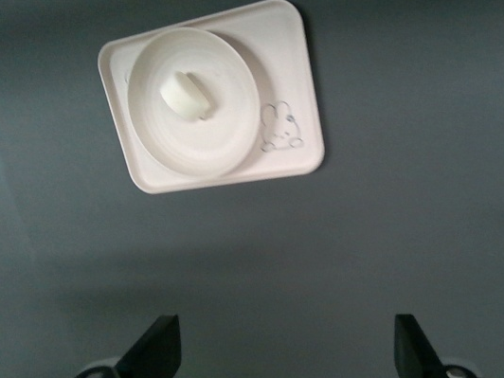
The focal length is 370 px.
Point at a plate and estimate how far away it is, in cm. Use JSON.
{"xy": [208, 147], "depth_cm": 51.8}
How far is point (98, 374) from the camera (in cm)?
10.8
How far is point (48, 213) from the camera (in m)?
0.623
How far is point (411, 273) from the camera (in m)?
0.511
